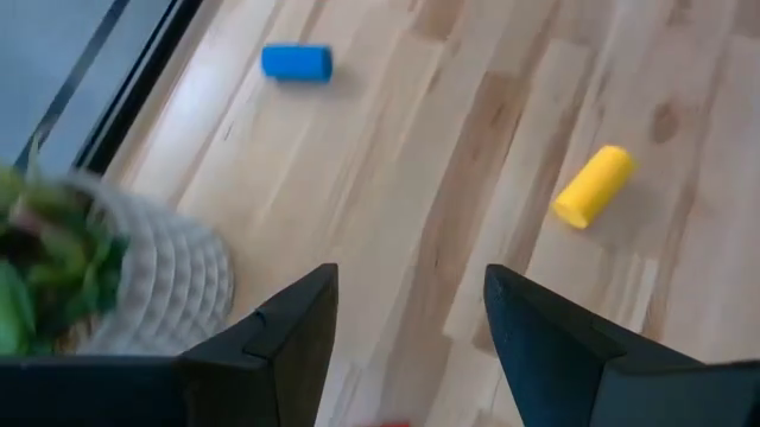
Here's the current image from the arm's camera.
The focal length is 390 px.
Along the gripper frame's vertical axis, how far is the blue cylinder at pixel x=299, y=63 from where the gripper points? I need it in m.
0.068 up
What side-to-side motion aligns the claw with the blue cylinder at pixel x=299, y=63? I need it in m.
0.087 left
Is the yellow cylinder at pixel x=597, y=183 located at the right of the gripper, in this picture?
Yes.
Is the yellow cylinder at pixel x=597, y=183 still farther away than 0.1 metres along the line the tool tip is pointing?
Yes.
